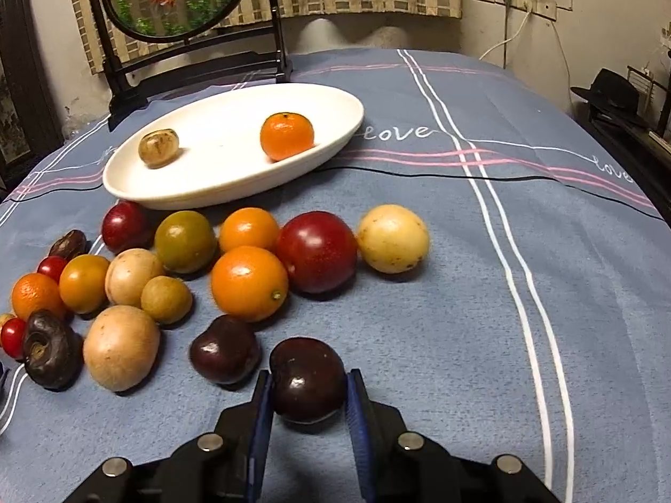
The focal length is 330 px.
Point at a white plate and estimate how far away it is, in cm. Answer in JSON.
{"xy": [222, 164], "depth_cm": 27.6}
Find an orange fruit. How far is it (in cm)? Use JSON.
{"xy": [249, 282], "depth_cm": 14.7}
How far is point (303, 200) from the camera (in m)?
0.225
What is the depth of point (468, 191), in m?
0.213
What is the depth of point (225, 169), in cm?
26.9
